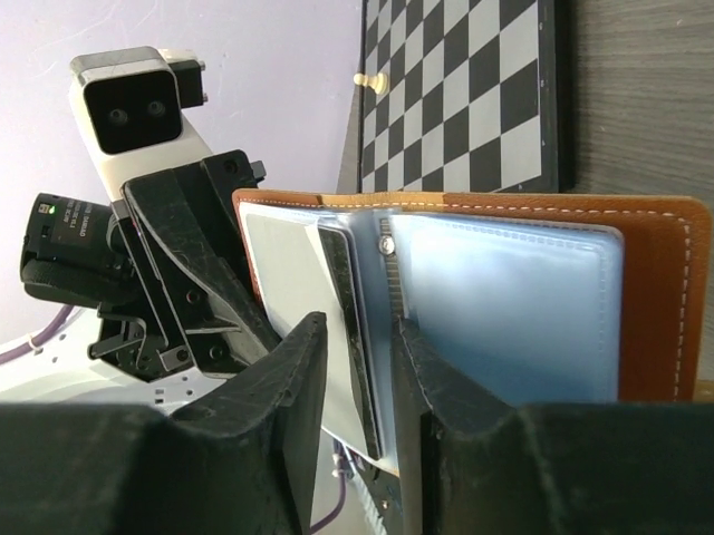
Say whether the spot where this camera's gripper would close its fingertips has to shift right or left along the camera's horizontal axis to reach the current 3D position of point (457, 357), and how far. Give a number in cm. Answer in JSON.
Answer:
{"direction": "right", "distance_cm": 2.6}

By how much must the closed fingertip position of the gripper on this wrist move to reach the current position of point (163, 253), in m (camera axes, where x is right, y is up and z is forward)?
(-0.092, 0.024, 0.082)

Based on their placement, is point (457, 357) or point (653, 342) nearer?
point (653, 342)

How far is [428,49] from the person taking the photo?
1.340 feet

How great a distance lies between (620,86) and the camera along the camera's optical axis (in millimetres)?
248

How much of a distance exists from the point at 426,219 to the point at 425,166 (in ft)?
0.965

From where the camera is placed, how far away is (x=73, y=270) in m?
0.293

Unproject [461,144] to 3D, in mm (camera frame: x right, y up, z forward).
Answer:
(77, 91, 353)

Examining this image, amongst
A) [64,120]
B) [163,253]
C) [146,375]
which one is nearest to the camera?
[163,253]

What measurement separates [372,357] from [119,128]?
6.86 inches

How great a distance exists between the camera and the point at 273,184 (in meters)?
0.745

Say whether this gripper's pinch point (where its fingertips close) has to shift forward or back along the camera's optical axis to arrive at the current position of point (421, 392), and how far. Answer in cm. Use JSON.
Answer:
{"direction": "back", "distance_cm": 6.4}

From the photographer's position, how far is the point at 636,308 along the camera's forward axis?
9.2 cm

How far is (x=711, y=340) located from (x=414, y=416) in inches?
7.09

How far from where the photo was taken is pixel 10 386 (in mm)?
372

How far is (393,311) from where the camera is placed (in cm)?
14.3

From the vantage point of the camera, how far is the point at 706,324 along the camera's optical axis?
199 mm

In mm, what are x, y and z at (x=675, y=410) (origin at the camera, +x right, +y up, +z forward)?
(23, -10, 34)

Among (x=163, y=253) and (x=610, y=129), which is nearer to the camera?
(x=163, y=253)

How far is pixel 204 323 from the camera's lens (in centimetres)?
23.2

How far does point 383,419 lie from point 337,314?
0.038 metres

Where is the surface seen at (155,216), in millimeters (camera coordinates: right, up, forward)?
(-91, 23, 219)

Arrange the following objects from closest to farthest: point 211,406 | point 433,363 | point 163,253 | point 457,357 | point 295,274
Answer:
point 211,406, point 433,363, point 457,357, point 295,274, point 163,253

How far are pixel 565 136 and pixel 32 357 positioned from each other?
1.349 feet

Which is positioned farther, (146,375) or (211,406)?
(146,375)

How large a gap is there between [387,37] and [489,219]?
45.3 cm

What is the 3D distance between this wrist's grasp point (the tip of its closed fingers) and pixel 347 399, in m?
0.031
